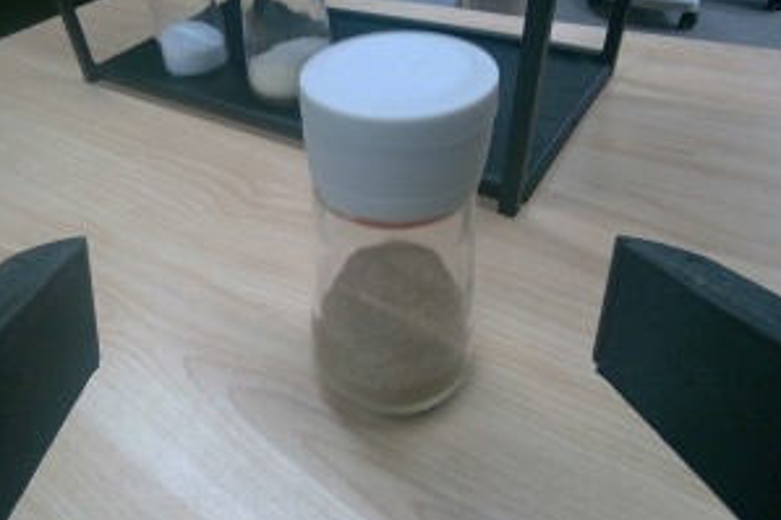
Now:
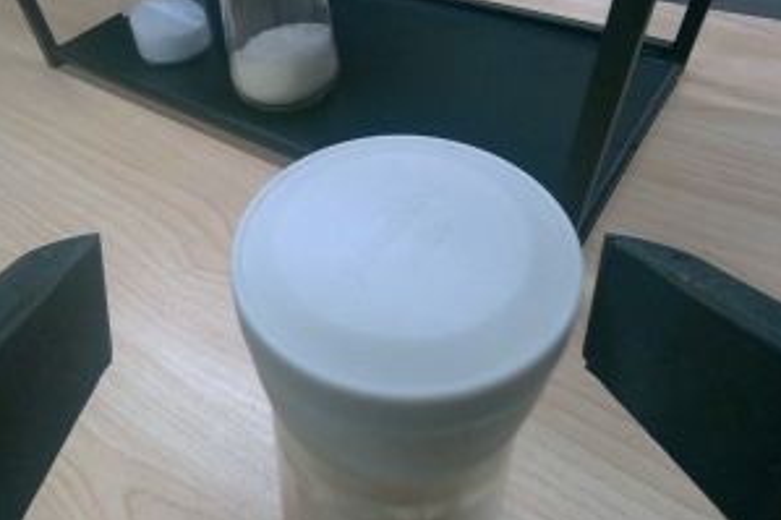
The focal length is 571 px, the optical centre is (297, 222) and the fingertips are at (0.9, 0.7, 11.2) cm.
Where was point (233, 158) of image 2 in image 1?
[252, 141]
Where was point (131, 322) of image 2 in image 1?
[177, 253]
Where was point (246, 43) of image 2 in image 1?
[262, 52]
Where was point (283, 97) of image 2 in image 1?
[291, 94]
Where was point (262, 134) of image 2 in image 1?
[275, 120]
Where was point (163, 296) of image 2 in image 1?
[202, 235]
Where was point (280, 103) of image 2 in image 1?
[288, 97]
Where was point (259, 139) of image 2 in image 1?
[273, 126]
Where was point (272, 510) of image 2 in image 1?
[304, 363]
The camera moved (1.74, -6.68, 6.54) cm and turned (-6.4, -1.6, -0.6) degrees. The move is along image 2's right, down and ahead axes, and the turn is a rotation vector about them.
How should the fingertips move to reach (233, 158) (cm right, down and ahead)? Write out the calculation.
Match in image 1: (252, 141)
Lens distortion: small
With the camera's turn undone = (252, 141) rotated by (6.4, 1.6, 0.6) degrees = (268, 74)
Parallax in y = 74 - 158 = -84 px
Pixels from centre = 74 - 222 = -148 px
Depth = (focal length · move down - pixels from centre · move ahead) / parallax = (571 · (-6.68) - (-148) · 6.54) / (-84) = (-3814.28 - (-967.92)) / (-84) = -2846.36 / (-84) = 33.9 cm
Right of the camera = (x - centre x) · depth / focal length = (233 - 297) · 33.9 / 571 = -3.8 cm
Down from the camera = (y - centre y) · depth / focal length = (158 - 222) · 33.9 / 571 = -3.8 cm
Offset = (right, down, depth) - fingertips = (-3.8, -3.8, 33.9) - (0.9, 0.7, 11.2) = (-4.7, -4.5, 22.7) cm
Between the fingers? no
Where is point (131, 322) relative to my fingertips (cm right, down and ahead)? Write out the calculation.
Match in image 1: (177, 253)
Lens distortion: small
With the camera's turn undone = (177, 253) rotated by (6.4, 1.6, 0.6) degrees = (194, 188)
Parallax in y = 188 - 322 = -134 px
Pixels from centre = 188 - 222 = -34 px
Depth = (focal length · move down - pixels from centre · move ahead) / parallax = (571 · (-6.68) - (-34) · 6.54) / (-134) = (-3814.28 - (-222.36)) / (-134) = -3591.92 / (-134) = 26.8 cm
Right of the camera = (x - centre x) · depth / focal length = (131 - 297) · 26.8 / 571 = -7.8 cm
Down from the camera = (y - centre y) · depth / focal length = (322 - 222) · 26.8 / 571 = 4.7 cm
Offset = (right, down, depth) - fingertips = (-7.8, 4.7, 26.8) - (0.9, 0.7, 11.2) = (-8.7, 4.0, 15.6) cm
Between the fingers? no
